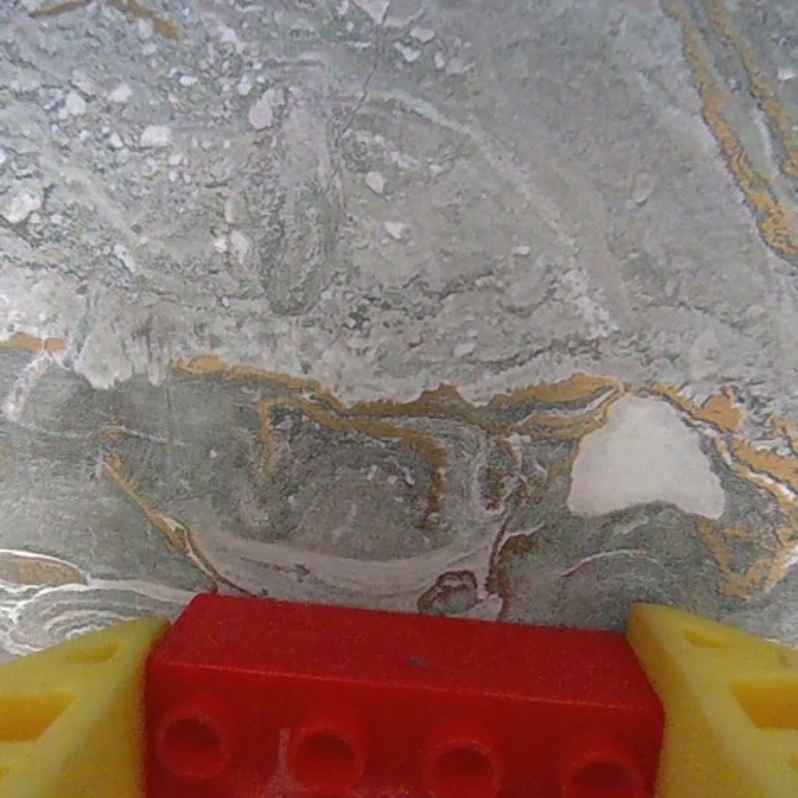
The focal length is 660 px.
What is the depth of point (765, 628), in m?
0.094
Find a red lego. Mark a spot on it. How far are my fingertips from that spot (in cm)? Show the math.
Where the fingertips would meet: pixel (392, 651), depth ~ 9.3 cm
Red lego: pixel (284, 704), depth ~ 8.1 cm
Ahead = object depth - fingertip depth = 8.1 - 9.3 = -1.2 cm
Right of the fingertips ~ -1.4 cm
Down from the fingertips ~ 0.2 cm
Straight-line distance = sqrt(ahead**2 + right**2 + down**2) = sqrt((-1.2)**2 + (-1.4)**2 + 0.2**2) = 1.9 cm
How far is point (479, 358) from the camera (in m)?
0.092
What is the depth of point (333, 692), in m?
0.081
